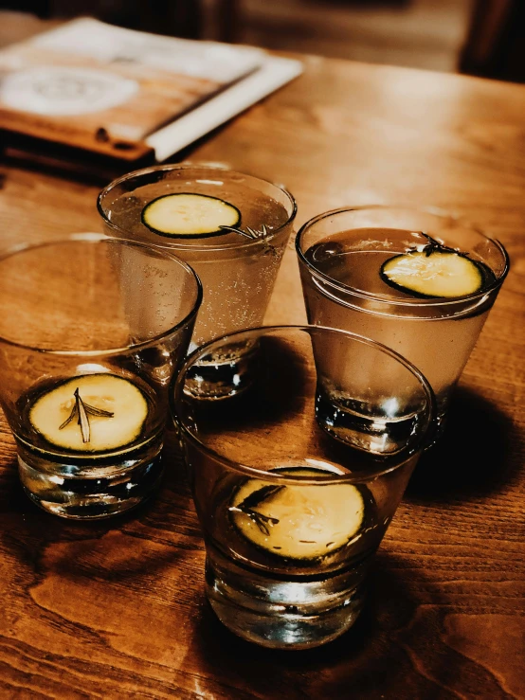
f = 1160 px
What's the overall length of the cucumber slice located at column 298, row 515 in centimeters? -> 4.3
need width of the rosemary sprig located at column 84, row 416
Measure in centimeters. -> 1.7
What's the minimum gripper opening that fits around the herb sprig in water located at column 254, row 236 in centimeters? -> 0.8
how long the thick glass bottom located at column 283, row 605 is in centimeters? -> 4.9
